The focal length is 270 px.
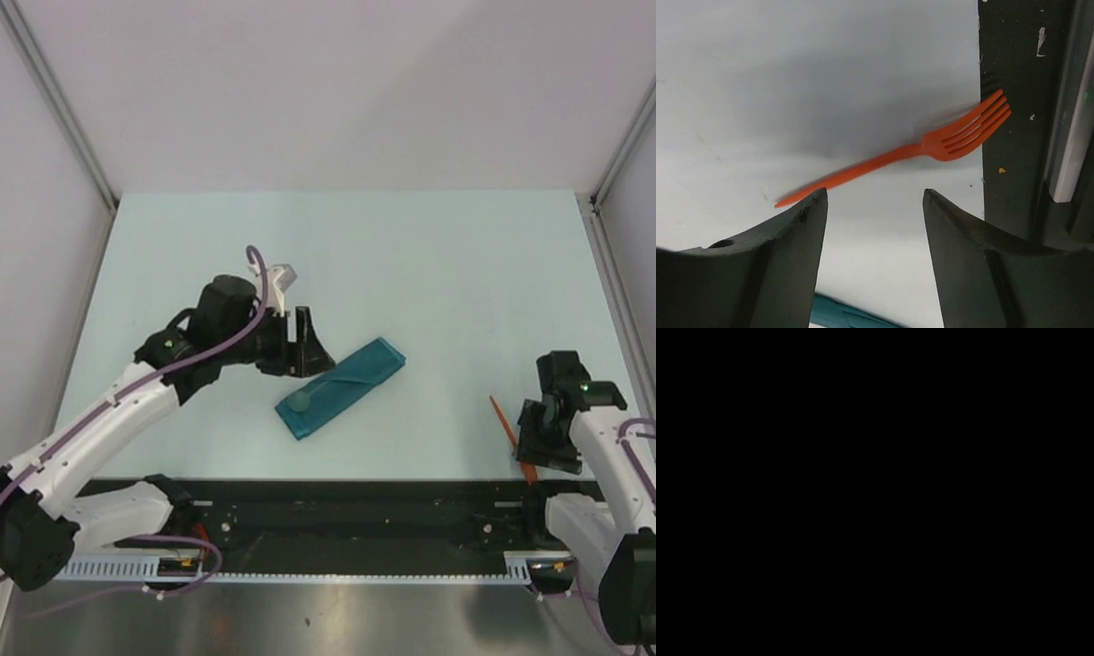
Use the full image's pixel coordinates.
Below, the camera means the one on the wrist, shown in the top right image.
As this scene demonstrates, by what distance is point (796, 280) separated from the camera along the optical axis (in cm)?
9.2

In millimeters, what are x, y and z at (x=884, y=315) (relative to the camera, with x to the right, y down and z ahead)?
(9, 203, 362)

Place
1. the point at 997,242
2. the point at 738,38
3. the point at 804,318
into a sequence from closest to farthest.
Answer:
the point at 997,242
the point at 804,318
the point at 738,38

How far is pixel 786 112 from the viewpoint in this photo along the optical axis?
151 mm

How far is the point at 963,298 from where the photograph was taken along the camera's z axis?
83 mm

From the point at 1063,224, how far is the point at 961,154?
0.099 meters

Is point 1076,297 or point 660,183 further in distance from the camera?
point 660,183

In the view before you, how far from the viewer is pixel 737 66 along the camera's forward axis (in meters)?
0.135

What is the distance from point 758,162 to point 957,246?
0.148 m

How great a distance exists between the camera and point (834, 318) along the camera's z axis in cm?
33.5

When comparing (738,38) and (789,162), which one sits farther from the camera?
(789,162)

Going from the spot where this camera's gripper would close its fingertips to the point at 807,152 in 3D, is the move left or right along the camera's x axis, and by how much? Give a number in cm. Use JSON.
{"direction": "left", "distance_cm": 4.4}

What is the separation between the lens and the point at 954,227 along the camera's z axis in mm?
93

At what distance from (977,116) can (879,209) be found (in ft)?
0.333

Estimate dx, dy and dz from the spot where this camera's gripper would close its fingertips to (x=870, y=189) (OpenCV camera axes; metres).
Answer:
(-0.004, 0.000, 0.038)

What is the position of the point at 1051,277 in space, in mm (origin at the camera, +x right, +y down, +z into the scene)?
(30, 19, 45)

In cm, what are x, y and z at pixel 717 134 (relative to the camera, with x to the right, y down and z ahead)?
(-10.3, -2.0, 17.0)

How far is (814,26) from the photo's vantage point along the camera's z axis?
117 millimetres

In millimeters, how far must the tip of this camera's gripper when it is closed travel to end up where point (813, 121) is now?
55

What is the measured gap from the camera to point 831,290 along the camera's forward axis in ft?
1.074

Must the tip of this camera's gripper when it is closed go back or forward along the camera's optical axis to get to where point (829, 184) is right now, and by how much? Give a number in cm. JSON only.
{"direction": "forward", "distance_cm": 3.6}

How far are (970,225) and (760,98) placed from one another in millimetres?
125

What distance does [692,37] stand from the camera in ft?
0.419

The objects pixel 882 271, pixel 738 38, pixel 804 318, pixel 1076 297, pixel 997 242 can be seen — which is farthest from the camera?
pixel 882 271

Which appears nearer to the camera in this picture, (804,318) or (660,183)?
(804,318)

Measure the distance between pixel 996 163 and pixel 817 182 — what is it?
0.389 feet

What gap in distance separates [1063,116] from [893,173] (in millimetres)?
97
